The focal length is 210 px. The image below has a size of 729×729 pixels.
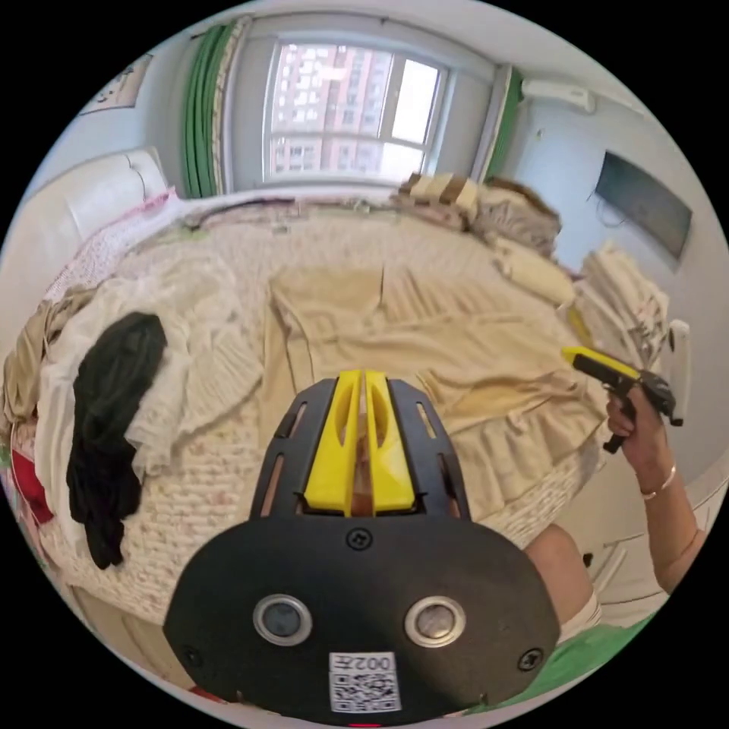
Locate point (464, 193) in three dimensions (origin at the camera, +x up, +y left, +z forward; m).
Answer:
(0.733, -0.396, 0.645)

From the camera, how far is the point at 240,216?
1.993 ft

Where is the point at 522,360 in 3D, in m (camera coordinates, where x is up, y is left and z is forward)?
(0.020, -0.253, 0.300)

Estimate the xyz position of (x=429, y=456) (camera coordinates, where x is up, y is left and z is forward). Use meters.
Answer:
(-0.031, -0.023, 0.073)

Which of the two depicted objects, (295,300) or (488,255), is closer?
(295,300)

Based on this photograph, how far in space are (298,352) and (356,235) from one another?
469 mm

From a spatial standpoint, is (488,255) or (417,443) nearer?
(417,443)

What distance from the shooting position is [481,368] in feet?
0.893

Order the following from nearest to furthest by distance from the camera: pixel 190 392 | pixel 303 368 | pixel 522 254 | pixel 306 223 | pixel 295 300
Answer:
pixel 190 392, pixel 303 368, pixel 295 300, pixel 522 254, pixel 306 223

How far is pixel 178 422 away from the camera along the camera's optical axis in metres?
0.139

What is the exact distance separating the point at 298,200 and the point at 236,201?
0.345m

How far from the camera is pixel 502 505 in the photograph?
0.542 feet

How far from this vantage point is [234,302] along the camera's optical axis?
28.3 centimetres

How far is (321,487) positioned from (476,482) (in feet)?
0.587

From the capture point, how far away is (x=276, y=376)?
22.7 cm

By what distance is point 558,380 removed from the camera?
0.278 metres

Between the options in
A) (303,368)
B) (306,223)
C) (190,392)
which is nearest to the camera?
(190,392)

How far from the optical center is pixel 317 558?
0.041 m

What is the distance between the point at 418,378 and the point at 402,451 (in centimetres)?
16.9

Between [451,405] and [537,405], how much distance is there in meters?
0.148

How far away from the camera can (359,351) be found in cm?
24.8

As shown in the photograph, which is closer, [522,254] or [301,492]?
[301,492]

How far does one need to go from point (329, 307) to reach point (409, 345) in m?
0.119
